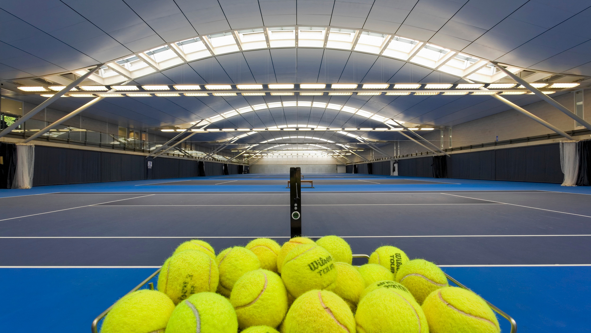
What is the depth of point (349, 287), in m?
0.268
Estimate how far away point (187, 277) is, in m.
0.267
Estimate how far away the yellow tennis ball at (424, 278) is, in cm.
27.7
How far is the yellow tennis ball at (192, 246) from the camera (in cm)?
35.3
